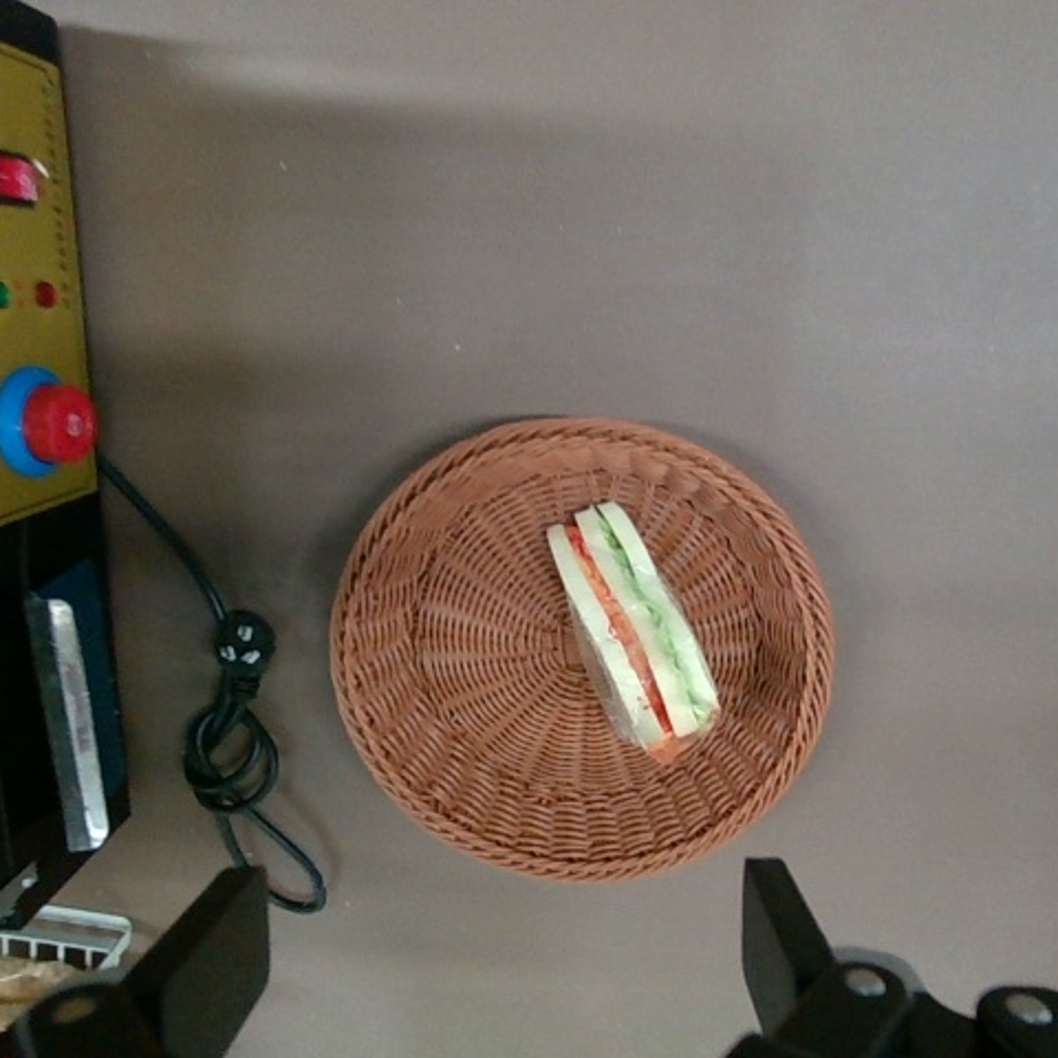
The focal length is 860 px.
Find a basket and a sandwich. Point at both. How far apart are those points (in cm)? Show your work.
Basket: pixel (472, 710), depth: about 55.3 cm
Sandwich: pixel (644, 655), depth: about 44.4 cm
Difference across the image: about 12.0 cm
Depth difference = 55.3 - 44.4 = 10.9 cm
Total distance = sqrt(difference across the image^2 + depth difference^2) = sqrt(12.0^2 + 10.9^2) = 16.2 cm
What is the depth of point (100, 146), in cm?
47.5
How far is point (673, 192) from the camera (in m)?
0.482
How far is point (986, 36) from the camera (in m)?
0.461
